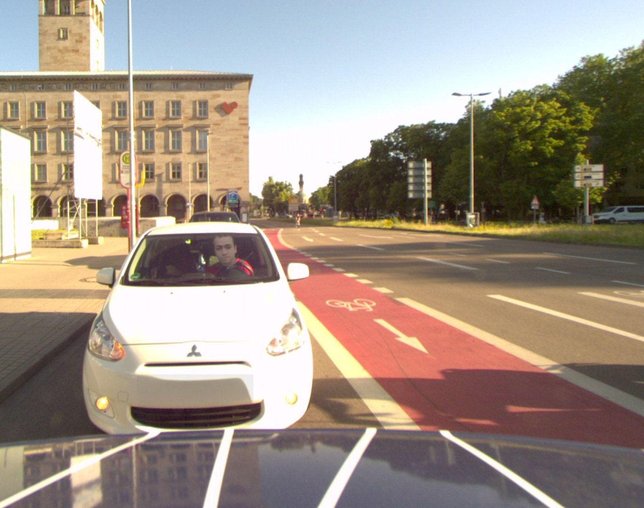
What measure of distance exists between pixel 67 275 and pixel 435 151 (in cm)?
7326

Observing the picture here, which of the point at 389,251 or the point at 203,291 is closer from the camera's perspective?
the point at 203,291

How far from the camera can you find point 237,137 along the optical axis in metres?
53.7

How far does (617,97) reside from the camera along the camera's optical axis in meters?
67.7

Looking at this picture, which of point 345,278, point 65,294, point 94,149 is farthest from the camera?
point 94,149

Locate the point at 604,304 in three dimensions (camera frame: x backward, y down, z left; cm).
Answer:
(-819, 78, -442)

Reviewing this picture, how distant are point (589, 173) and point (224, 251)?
38149mm

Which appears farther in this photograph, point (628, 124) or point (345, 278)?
point (628, 124)

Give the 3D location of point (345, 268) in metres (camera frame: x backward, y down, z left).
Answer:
(-12.52, 0.40, -0.49)

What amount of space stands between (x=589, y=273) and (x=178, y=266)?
10.6 meters

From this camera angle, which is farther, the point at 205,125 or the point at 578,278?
the point at 205,125

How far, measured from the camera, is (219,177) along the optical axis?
53.7 m

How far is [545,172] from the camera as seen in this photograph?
57.7 m

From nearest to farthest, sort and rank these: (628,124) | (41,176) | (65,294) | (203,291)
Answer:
(203,291), (65,294), (41,176), (628,124)

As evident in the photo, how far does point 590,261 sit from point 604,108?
66.0 metres

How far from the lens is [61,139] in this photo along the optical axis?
48078 millimetres

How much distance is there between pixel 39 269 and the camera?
1084 cm

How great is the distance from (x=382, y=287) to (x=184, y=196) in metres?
53.4

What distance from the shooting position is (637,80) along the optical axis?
6573 centimetres

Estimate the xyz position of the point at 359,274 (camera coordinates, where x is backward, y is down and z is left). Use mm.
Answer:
(-11266, 504, -793)

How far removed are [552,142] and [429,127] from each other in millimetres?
19471

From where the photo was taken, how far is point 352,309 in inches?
297

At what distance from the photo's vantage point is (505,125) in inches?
2352
